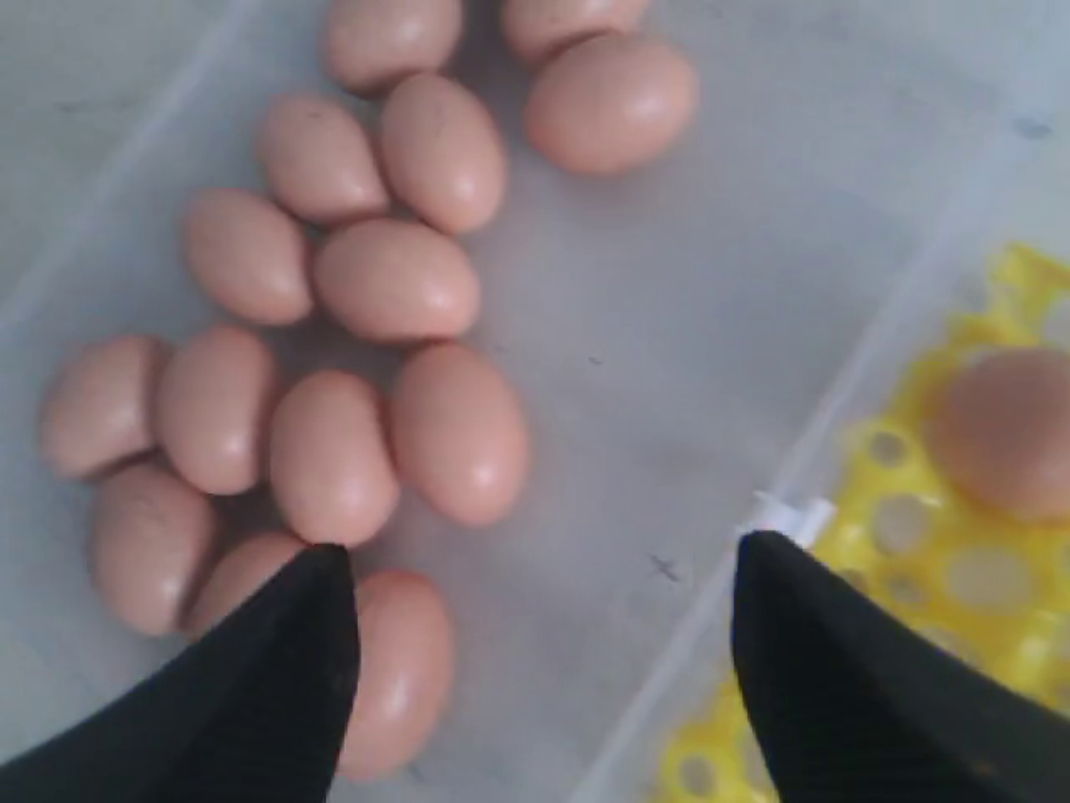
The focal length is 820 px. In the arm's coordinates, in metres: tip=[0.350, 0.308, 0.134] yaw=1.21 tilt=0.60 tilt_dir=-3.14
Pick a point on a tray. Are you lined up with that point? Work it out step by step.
Tray: pixel (910, 579)
Spot straight below the gripper: (637, 566)
Error right in the picture ≈ 0.074 m
Error up in the picture ≈ -0.001 m
Picture right, in the arm's axes = (cos(yaw), sin(yaw)) = (cos(1.21), sin(1.21)) = (0.353, 0.936)
Picture up, in the arm's axes = (-sin(yaw), cos(yaw)) = (-0.936, 0.353)
Move = error right × picture right + error up × picture up = 0.074 × (0.353, 0.936) + (-0.001) × (-0.936, 0.353) = (0.027, 0.069) m
New position = tip + move = (0.350, 0.308) + (0.027, 0.069) = (0.377, 0.377) m
Distance to move = √(0.027² + 0.069²) = 0.074 m
Lined up (within 0.02 m)? 0.074 ≥ 0.02, so no
